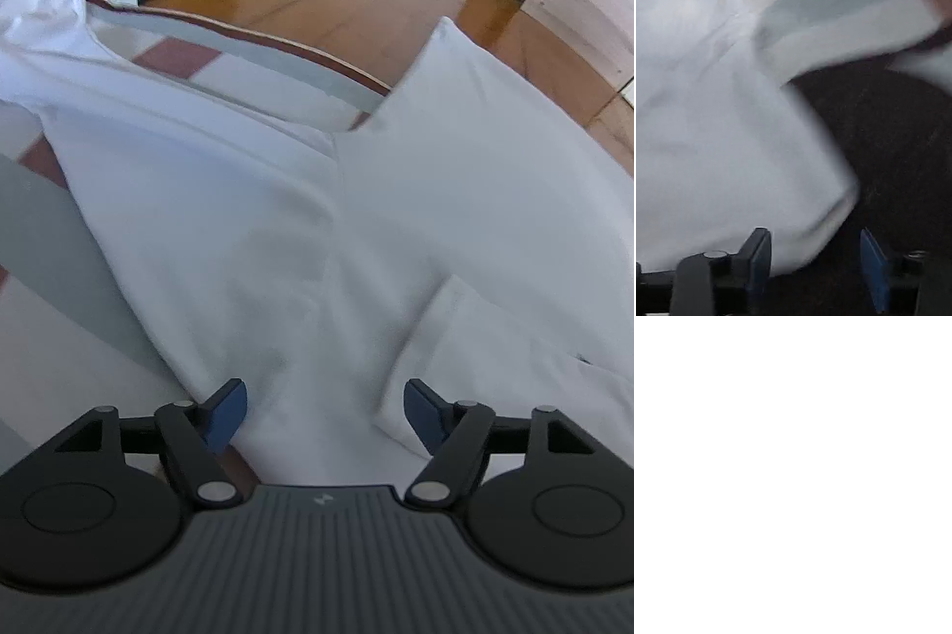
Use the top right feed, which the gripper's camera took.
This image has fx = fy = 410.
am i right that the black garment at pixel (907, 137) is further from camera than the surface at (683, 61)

No

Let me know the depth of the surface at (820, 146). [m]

0.214 meters

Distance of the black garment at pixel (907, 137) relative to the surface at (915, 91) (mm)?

27 millimeters

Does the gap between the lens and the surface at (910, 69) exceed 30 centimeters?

No

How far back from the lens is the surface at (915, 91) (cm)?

20.2 centimeters

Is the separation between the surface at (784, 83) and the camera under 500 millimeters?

Yes

